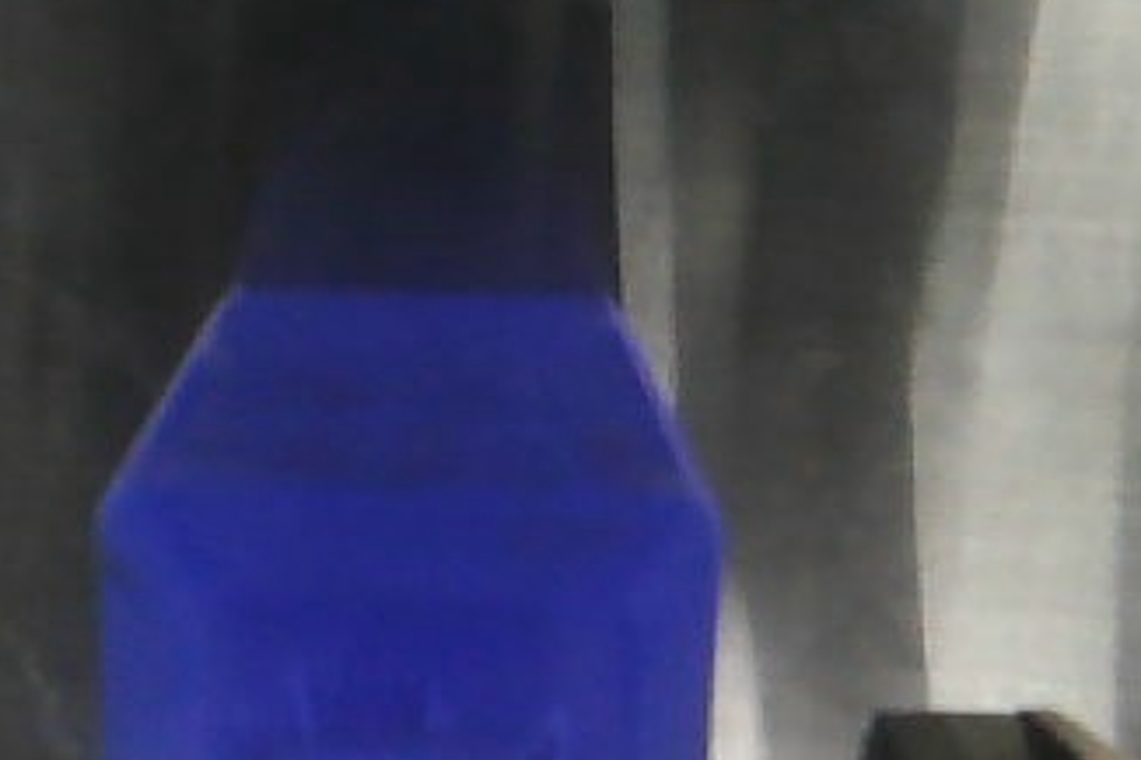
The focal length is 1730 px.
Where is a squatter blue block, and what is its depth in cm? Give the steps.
Pixel: (411, 530)
Endpoints: (107, 659), (704, 700)
Span in the image = sqrt((704 - 107)**2 + (700 - 659)**2) = 598 px
Actual span ~ 3.9 cm
Distance = focal length * actual span / span in the image = 1730 * 3.9 / 598 = 11.3 cm
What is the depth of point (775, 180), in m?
0.182
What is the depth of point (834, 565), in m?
0.191
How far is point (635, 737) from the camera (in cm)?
11.1
